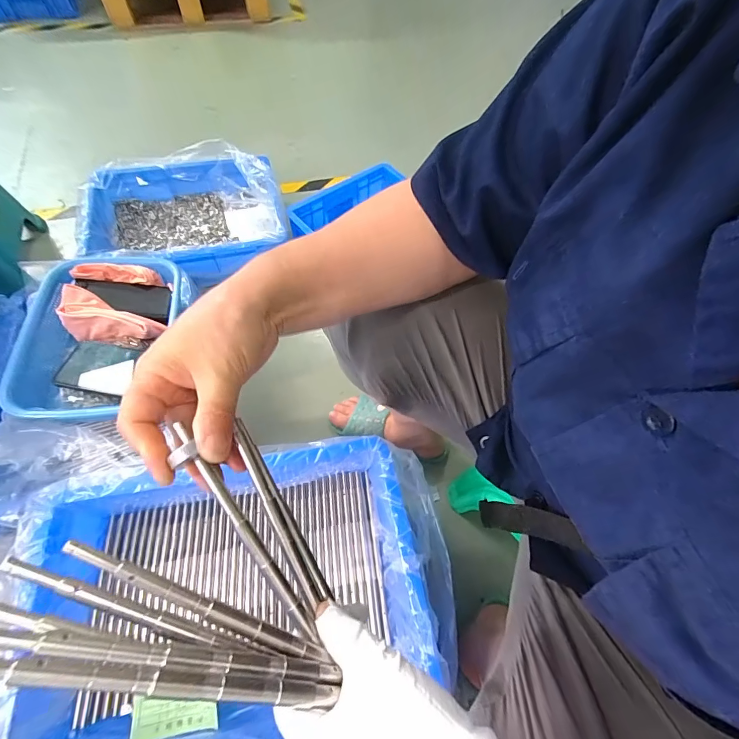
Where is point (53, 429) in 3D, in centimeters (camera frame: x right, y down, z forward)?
(-44.1, 8.4, 51.6)

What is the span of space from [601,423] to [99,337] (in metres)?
0.68

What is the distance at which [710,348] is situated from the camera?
0.15 m

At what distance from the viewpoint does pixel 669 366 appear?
181 mm

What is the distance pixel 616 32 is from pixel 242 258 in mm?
759

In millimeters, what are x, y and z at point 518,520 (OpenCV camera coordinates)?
(126, 128, 314)

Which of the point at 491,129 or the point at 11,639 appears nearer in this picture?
the point at 11,639

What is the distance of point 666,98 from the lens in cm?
15.5

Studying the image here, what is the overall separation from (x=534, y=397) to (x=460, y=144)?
0.20 metres

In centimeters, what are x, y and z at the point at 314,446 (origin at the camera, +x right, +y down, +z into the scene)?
(-7.0, 9.9, 47.8)

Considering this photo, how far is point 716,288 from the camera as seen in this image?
148 millimetres

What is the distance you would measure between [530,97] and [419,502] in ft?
1.37

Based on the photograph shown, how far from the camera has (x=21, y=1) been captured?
1.39 metres

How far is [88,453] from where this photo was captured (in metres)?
0.53

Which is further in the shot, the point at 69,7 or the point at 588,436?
the point at 69,7

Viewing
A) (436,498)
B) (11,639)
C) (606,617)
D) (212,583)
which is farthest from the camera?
(436,498)

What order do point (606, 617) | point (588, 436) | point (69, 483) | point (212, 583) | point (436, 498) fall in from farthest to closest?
1. point (436, 498)
2. point (212, 583)
3. point (69, 483)
4. point (588, 436)
5. point (606, 617)

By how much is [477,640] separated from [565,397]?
432 mm

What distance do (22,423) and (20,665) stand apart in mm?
510

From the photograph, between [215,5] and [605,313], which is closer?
[605,313]

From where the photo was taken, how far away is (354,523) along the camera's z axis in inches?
20.48

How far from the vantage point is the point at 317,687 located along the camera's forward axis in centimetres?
17.8

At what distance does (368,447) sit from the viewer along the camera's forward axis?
476 millimetres
